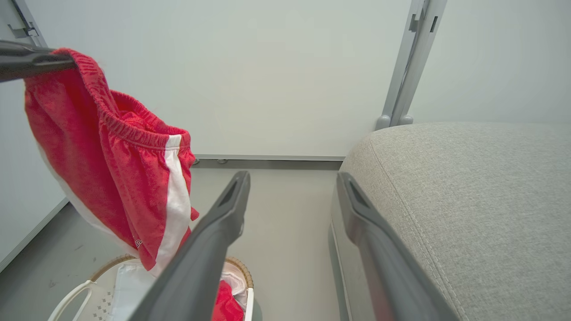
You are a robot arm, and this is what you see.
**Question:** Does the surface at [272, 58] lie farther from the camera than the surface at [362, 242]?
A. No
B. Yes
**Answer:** B.

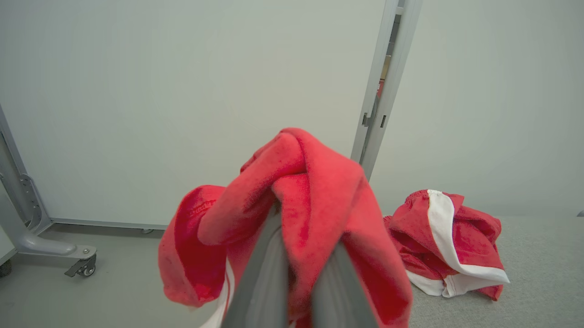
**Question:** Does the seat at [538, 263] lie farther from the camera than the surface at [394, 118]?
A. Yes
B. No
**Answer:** B.

